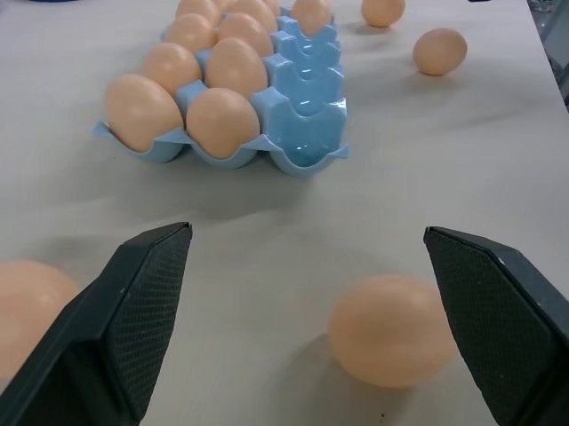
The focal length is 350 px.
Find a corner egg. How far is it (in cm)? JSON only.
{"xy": [222, 120], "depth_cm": 18.1}
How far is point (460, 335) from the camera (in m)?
0.083
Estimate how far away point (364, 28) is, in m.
0.396
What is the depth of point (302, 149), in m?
0.208
